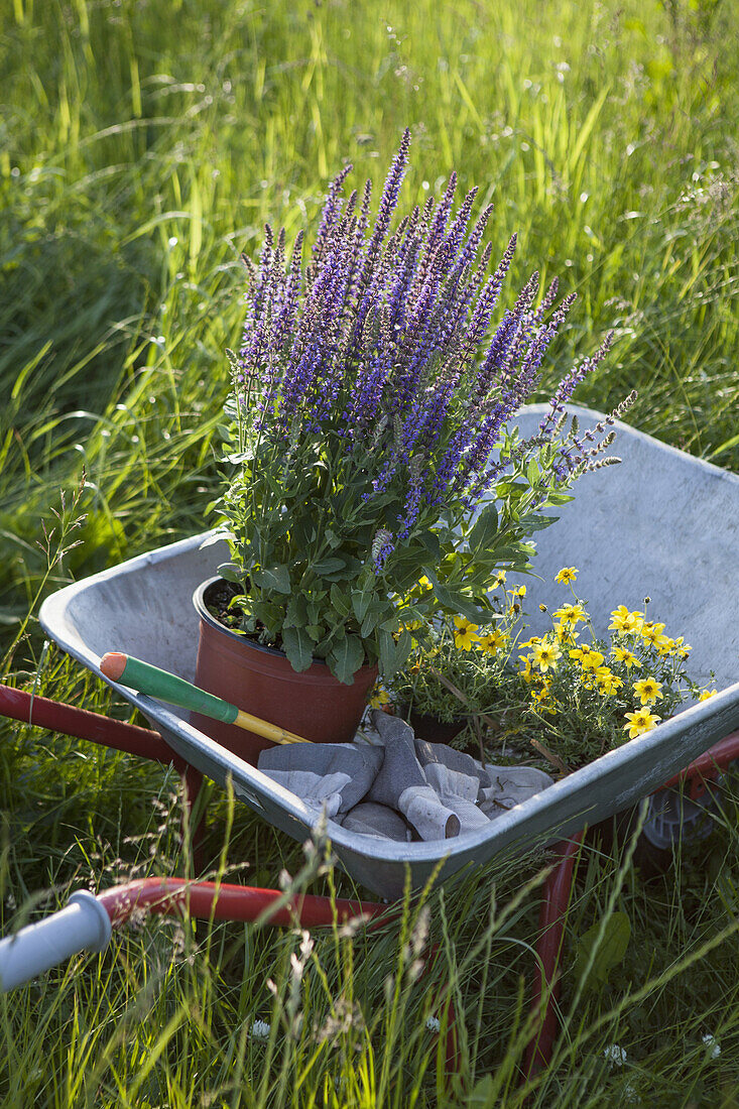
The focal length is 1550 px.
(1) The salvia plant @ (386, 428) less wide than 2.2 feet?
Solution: Yes.
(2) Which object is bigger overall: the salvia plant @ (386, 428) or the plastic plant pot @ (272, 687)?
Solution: salvia plant
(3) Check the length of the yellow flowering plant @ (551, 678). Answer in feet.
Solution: 1.3
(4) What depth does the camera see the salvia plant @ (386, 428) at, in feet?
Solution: 5.4
